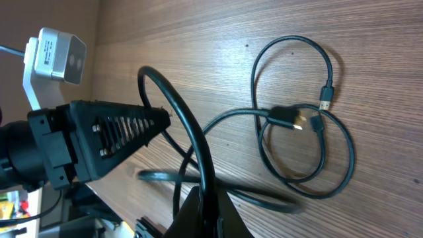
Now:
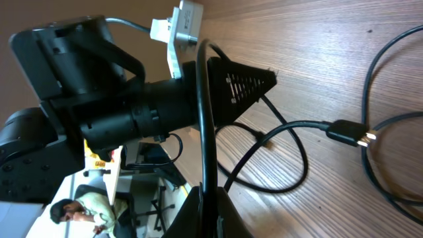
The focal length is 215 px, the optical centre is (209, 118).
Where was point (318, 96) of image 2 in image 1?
[220, 105]
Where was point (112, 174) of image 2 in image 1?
[29, 232]
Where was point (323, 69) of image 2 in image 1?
[220, 80]
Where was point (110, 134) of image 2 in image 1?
moved
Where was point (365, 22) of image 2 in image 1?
[242, 38]
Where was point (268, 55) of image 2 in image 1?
[174, 72]
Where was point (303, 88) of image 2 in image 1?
[207, 100]
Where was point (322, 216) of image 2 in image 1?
[242, 213]
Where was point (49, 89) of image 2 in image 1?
moved
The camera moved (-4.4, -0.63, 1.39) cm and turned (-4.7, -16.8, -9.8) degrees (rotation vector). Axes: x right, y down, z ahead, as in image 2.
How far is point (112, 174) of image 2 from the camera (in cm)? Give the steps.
In image 1: (29, 232)
Lens distortion: small
With the camera's turn undone = (29, 232) rotated by (4.7, 16.8, 9.8) degrees = (109, 172)
Parallax in x = 109 − 112 = -3 px, too small to triangulate
Estimated depth ≈ 212.2 cm
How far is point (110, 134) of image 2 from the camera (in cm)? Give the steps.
In image 1: it moved, so can't triangulate
Estimated depth ≈ 19.7 cm
